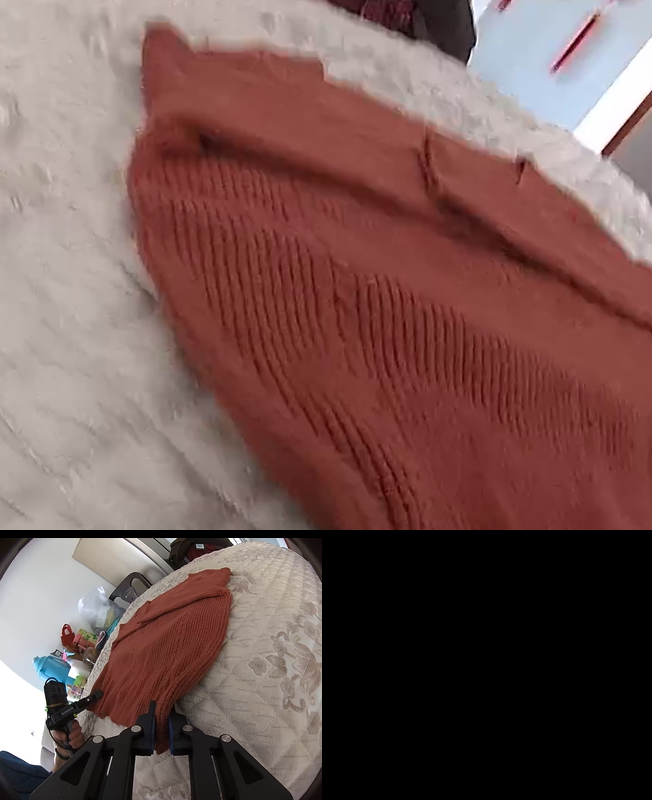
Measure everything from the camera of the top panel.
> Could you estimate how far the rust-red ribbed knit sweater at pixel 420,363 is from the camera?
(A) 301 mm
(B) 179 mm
(B)
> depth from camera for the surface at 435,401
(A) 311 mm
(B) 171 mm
(B)
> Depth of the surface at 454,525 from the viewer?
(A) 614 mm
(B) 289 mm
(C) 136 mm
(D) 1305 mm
(C)
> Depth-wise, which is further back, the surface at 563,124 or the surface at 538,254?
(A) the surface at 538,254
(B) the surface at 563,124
(B)
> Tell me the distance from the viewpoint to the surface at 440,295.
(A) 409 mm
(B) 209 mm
(B)
